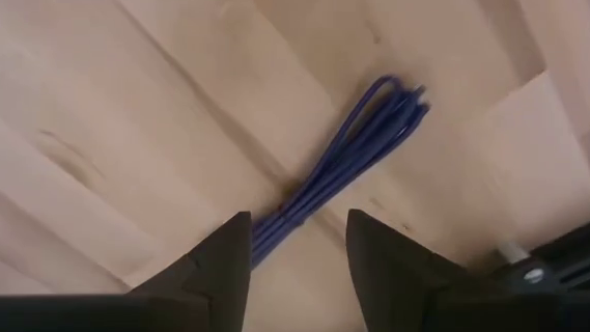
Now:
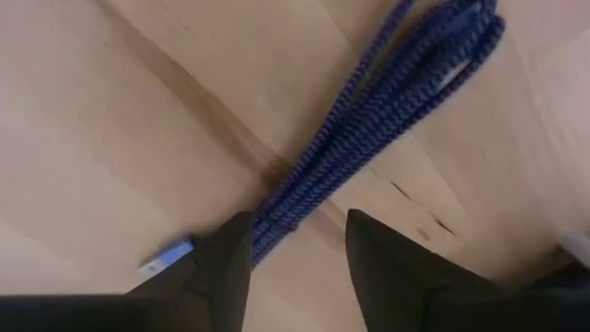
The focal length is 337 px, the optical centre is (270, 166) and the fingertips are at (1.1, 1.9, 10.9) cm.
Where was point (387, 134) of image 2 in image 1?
[360, 165]
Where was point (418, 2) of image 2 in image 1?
[379, 90]
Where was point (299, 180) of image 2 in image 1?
[305, 191]
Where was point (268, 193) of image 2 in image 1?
[283, 199]
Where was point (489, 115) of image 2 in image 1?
[435, 155]
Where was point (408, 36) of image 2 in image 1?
[374, 109]
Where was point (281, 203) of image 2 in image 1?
[294, 206]
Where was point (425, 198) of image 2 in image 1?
[392, 208]
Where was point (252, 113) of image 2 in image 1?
[275, 147]
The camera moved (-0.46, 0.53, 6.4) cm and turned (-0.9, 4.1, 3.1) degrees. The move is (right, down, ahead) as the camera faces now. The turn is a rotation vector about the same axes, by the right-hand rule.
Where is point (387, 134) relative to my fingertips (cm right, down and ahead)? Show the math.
Same point in image 1: (360, 165)
Lens distortion: small
Corrected for the turn = (360, 165) rotated by (0.9, -4.1, -3.1) degrees = (334, 156)
Shift in x = 334 - 387 = -53 px
Pixels from centre = 334 - 270 = 64 px
Depth = (focal length * move right - pixels from centre * move ahead) / shift = (337 * (-0.46) - 64 * 6.4) / (-53) = (-155.02 - 409.6) / (-53) = -564.62 / (-53) = 10.7 cm
Right of the camera = (x - centre x) * depth / focal length = (387 - 270) * 10.7 / 337 = 3.7 cm
Down from the camera = (y - centre y) * depth / focal length = (134 - 166) * 10.7 / 337 = -1.0 cm
From the fingertips = (right, down, depth) - fingertips = (3.7, -1.0, 10.7) - (1.1, 1.9, 10.9) = (2.6, -2.9, -0.2) cm
Between the fingers? no
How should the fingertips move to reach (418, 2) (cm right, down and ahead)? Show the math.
Same point in image 1: (379, 90)
Lens distortion: small
Corrected for the turn = (379, 90) rotated by (0.9, -4.1, -3.1) degrees = (349, 81)
Shift in y = 81 - 2 = 79 px
Pixels from centre = 81 - 166 = -85 px
Depth = (focal length * move down - pixels from centre * move ahead) / shift = (337 * 0.53 - (-85) * 6.4) / 79 = (178.61 - (-544)) / 79 = 722.61 / 79 = 9.1 cm
Right of the camera = (x - centre x) * depth / focal length = (418 - 270) * 9.1 / 337 = 4.0 cm
Down from the camera = (y - centre y) * depth / focal length = (2 - 166) * 9.1 / 337 = -4.4 cm
From the fingertips = (right, down, depth) - fingertips = (4.0, -4.4, 9.1) - (1.1, 1.9, 10.9) = (2.9, -6.3, -1.8) cm
Between the fingers? no
